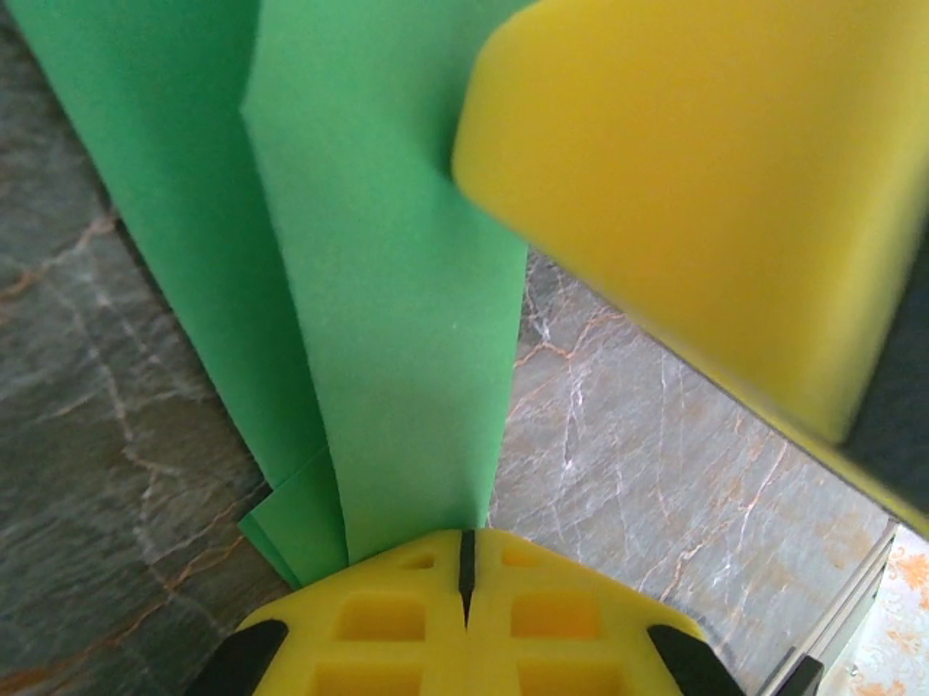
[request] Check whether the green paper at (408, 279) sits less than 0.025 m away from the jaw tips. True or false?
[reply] False.
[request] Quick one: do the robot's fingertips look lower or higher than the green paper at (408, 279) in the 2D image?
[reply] Lower.
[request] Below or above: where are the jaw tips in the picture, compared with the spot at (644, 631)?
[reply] Above.
